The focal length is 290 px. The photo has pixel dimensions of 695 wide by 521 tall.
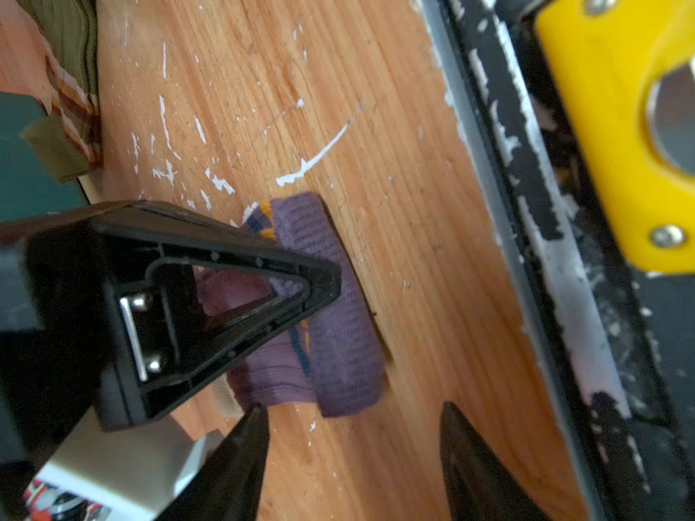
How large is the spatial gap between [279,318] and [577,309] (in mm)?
100

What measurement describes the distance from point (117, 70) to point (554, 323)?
1.016 ft

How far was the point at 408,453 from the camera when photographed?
0.475 ft

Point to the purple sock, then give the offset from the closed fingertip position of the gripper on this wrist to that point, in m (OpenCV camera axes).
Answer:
(332, 315), offset (-0.006, -0.027, 0.028)

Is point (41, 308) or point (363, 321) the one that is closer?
point (41, 308)

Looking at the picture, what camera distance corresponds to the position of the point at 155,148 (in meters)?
0.215

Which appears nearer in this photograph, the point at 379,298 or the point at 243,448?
the point at 243,448

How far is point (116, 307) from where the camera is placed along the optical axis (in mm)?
86

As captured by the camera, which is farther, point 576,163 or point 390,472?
point 390,472

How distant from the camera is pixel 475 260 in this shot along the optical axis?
97 mm

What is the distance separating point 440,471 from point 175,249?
0.461 ft

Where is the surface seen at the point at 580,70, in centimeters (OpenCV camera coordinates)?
(4.6, -3.5, 5.6)

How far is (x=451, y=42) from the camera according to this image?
85mm

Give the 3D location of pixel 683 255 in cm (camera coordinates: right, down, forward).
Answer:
(6.5, -0.1, 5.6)

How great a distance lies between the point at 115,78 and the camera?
22.3 centimetres

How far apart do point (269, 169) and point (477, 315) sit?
0.367 ft

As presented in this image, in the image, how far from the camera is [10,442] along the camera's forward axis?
2.73 inches

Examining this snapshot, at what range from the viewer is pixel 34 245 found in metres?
0.065
